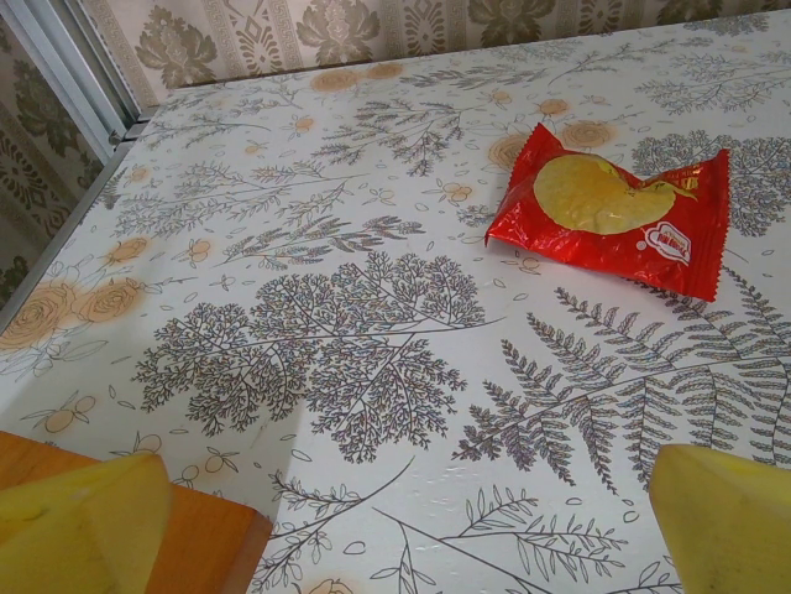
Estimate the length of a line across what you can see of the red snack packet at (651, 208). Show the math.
True size ≈ 10.0 cm
Opposite edges: (513, 172), (727, 228)
Size in pixels = √((727 - 513)² + (228 - 172)²) = 221 px
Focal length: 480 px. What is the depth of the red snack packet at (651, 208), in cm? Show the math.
Distance from the camera = focal length · true size / size in pixels = 480 · 10.0 / 221 = 21.7 cm
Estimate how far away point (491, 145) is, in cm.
29.6
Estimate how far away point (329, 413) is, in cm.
18.8
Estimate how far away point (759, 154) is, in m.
0.257
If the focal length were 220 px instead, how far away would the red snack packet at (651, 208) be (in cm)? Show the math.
Distance from the camera = focal length · true size / size in pixels = 220 · 10.0 / 221 = 10.0 cm
